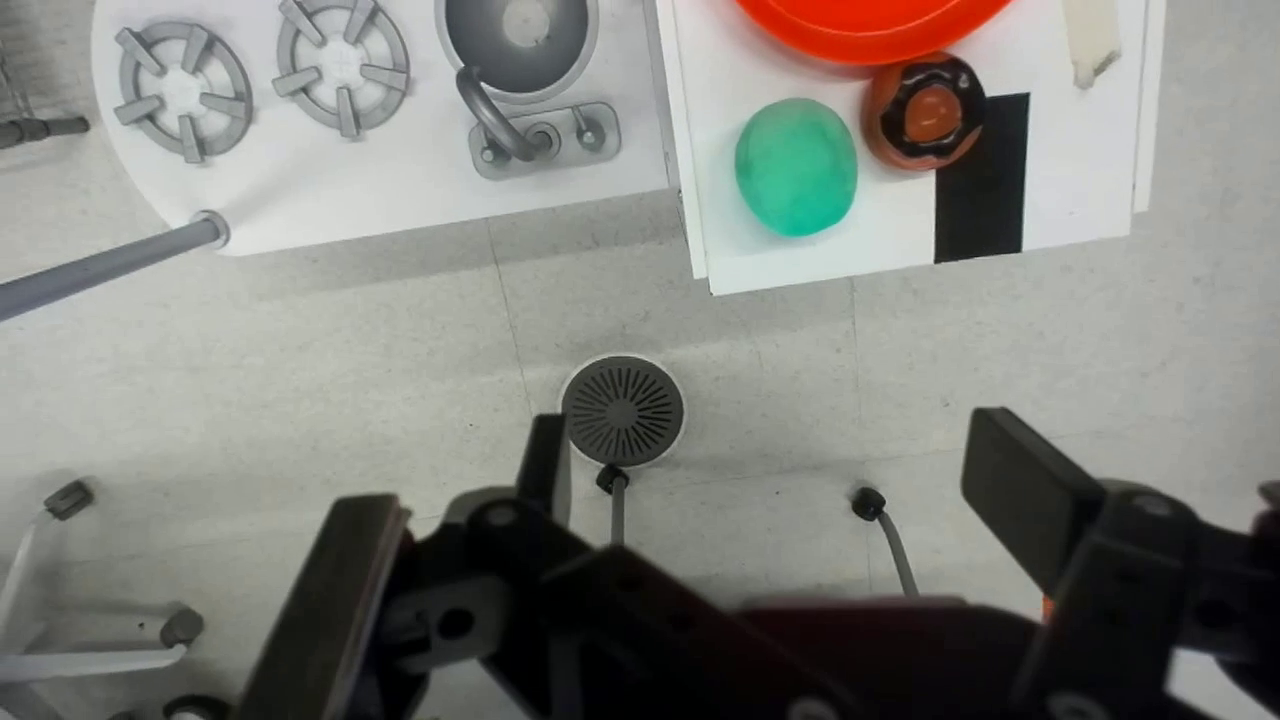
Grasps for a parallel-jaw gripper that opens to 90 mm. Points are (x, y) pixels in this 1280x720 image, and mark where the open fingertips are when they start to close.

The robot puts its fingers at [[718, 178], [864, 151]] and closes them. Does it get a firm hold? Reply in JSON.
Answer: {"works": true}

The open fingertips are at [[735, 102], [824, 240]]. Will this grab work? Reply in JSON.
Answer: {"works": true}

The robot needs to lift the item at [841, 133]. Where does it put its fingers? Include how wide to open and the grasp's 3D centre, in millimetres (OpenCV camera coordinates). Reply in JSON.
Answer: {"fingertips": [[744, 234], [842, 92]], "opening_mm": 86, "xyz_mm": [81, -102, 385]}

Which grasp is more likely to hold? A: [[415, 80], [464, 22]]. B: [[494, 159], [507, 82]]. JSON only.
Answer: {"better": "B", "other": "misses"}

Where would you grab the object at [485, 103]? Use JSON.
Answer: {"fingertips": [[480, 131], [513, 102]]}

